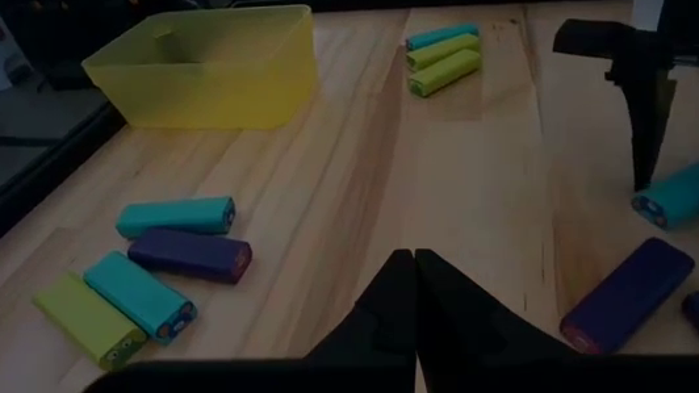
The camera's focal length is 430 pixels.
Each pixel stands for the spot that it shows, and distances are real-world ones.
Measured point to point, the spot at (410, 90) and the spot at (450, 166) are 4.5 inches apart.
In camera coordinates, the spot at (450, 166) has a depth of 12.1 inches.
Taking the spot at (486, 171) as the reference, the spot at (410, 90) is farther away by 3.7 inches.
The distance from the camera to the spot at (335, 13) is 22.6 inches.
